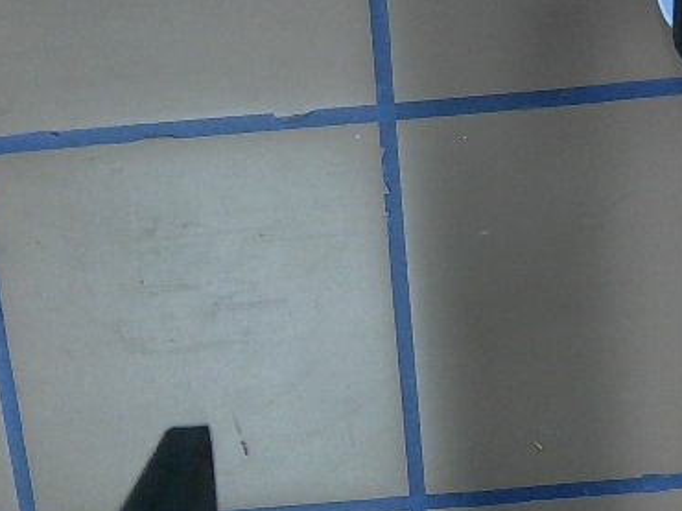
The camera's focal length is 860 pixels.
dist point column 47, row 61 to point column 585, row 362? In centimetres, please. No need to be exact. Around 35 cm.
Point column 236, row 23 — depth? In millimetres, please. 480 mm or so.
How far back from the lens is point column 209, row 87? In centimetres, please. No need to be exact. Somewhere near 49 cm.
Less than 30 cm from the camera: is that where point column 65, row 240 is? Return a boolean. False
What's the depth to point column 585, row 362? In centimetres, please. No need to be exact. Close to 50 cm.
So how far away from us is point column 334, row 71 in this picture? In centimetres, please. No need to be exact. Close to 48 cm.
